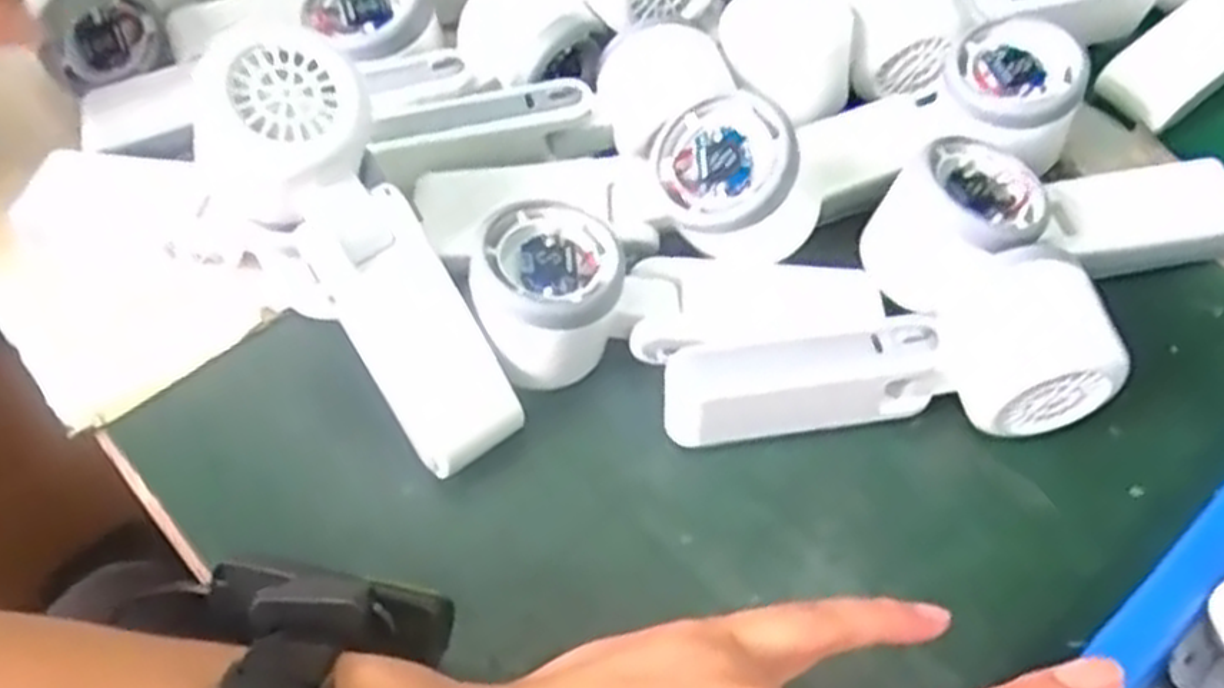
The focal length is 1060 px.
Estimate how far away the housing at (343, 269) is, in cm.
38.2
